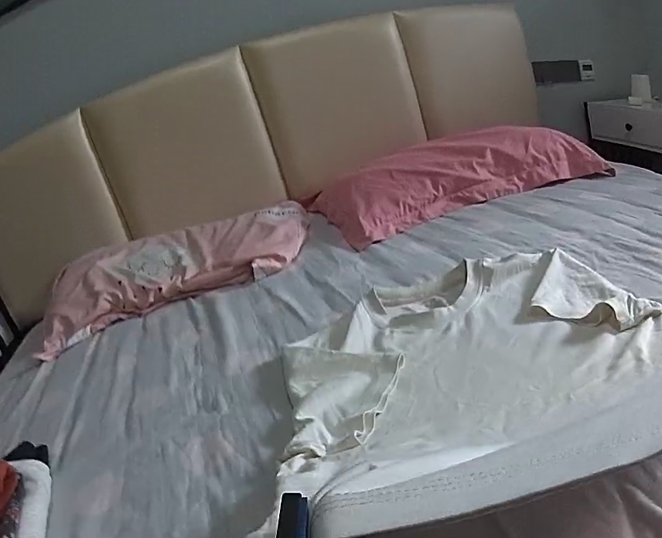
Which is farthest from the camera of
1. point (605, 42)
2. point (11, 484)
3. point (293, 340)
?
point (605, 42)

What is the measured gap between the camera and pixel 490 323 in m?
0.592

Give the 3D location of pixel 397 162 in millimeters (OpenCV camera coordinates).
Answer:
(165, -268, 1162)

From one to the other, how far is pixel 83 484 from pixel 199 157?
3.226ft

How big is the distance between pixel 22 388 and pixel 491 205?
1117 millimetres

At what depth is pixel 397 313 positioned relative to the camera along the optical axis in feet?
2.237

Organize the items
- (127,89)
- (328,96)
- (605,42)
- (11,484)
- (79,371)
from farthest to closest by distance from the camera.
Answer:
(605,42) → (328,96) → (127,89) → (79,371) → (11,484)

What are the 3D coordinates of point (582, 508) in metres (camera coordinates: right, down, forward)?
(0.201, 0.173, 0.298)

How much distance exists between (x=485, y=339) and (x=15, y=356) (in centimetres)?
113.4

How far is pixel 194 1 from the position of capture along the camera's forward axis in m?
1.218

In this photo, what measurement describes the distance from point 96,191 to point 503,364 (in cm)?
116.4

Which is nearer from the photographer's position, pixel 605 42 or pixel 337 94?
pixel 337 94

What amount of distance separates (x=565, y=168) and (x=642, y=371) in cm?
81.7

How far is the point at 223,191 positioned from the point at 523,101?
104.2 centimetres

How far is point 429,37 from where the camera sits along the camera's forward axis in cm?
135.3

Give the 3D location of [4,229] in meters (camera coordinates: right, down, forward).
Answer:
(-0.939, -0.172, 1.157)

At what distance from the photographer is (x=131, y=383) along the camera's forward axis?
2.325 feet

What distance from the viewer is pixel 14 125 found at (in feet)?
3.800

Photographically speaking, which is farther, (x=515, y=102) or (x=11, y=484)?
(x=515, y=102)

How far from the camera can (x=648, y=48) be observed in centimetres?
153.0

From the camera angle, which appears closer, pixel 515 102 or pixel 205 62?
pixel 205 62

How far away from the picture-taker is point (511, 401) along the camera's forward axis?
1.472 feet

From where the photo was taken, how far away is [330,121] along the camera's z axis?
1.356 metres
